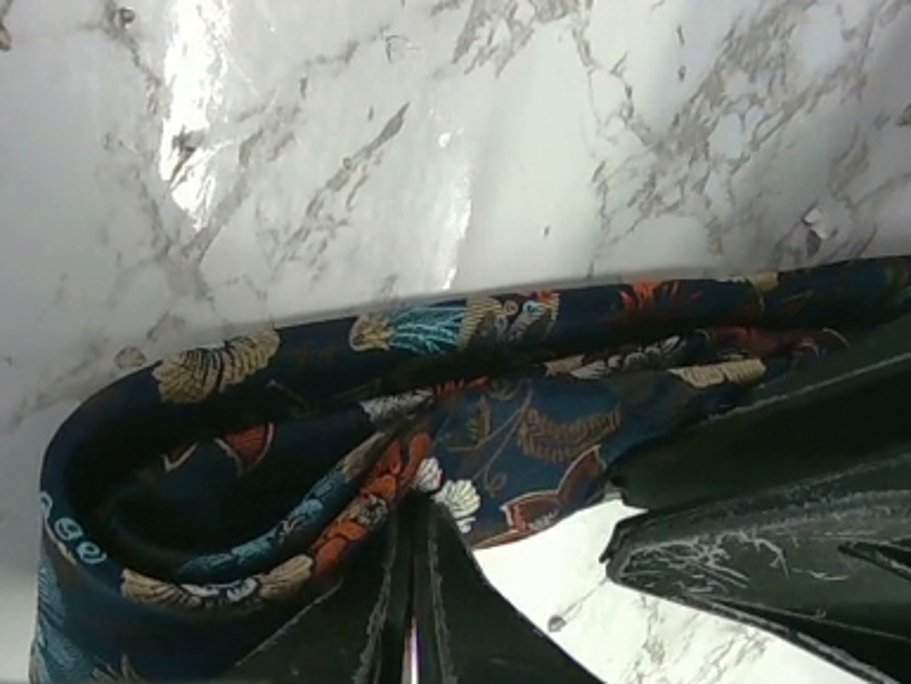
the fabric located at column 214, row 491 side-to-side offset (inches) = left: 1
